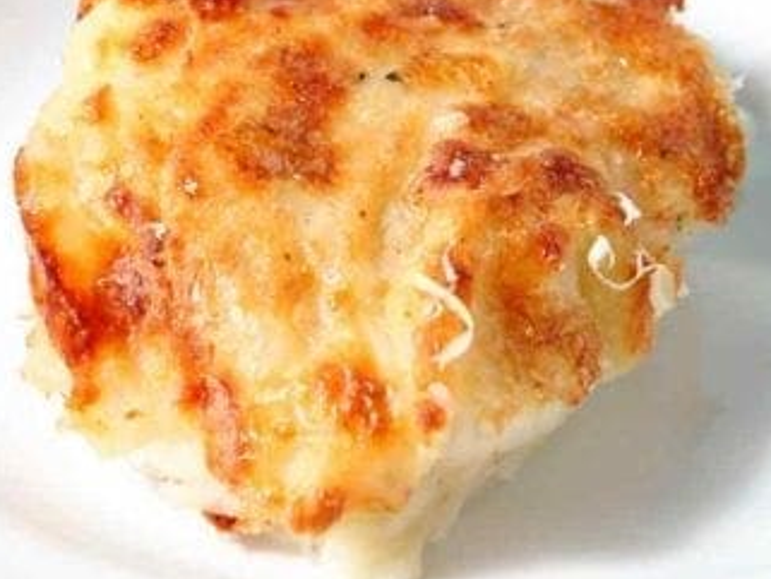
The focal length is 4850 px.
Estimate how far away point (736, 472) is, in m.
0.558
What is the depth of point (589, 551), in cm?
54.5
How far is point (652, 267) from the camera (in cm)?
55.6
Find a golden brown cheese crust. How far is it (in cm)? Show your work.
Location: (361, 198)
Edge pixels: (42, 315), (712, 70)
Size in the image = √((712 − 42)² + (315 − 70)²) = 713 px
Actual size ≈ 8.2 cm
Distance from the camera = focal length × actual size ÷ size in the image = 4850 × 8.2 ÷ 713 = 55.8 cm
